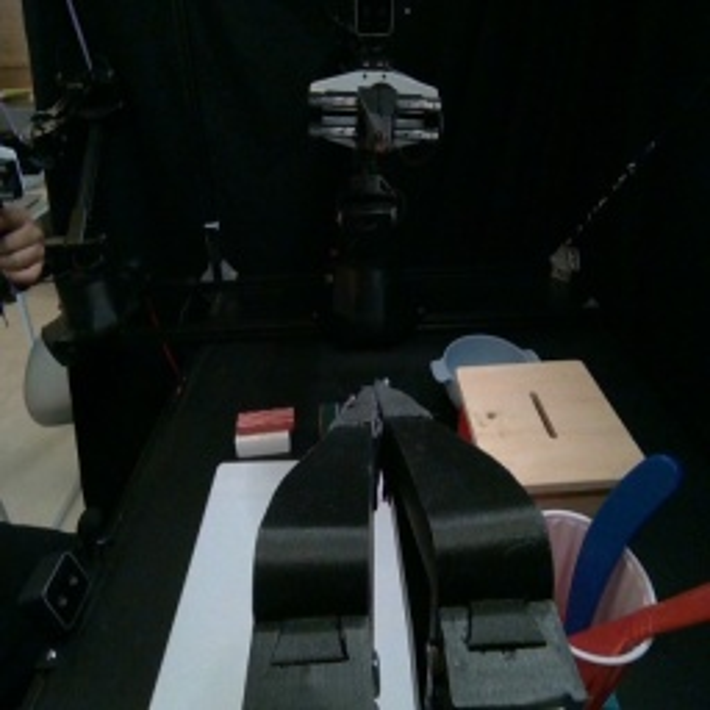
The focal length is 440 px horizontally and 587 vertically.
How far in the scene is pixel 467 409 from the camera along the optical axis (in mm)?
466

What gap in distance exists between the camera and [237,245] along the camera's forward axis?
3.082ft

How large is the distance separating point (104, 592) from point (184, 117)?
679 millimetres

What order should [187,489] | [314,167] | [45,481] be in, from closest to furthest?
[187,489] < [314,167] < [45,481]

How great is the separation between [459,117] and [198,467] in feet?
2.252

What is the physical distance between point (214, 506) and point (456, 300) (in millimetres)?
555

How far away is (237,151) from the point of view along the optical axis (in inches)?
34.53

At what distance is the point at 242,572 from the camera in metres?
0.458

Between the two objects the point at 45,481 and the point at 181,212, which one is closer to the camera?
the point at 181,212

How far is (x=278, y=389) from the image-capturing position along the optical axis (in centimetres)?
70.4

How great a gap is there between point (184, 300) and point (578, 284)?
2.739 ft

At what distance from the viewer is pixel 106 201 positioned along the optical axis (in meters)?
0.865

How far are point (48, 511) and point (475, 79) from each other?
1.654 metres

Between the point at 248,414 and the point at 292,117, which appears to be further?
the point at 292,117

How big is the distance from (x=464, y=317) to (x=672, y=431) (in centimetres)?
34.7

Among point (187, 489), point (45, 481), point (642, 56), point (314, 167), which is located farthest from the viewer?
point (45, 481)

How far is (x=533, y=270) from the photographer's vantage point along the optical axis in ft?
3.128

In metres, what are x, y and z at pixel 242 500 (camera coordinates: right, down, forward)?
(-0.140, 0.135, 0.531)

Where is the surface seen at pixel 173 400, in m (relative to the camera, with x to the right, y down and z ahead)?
(-0.292, 0.057, 0.690)

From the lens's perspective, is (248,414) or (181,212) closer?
(248,414)

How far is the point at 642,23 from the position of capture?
2.231ft

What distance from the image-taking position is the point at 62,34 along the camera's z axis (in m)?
0.803

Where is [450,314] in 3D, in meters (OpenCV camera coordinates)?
(0.178, -0.055, 0.834)
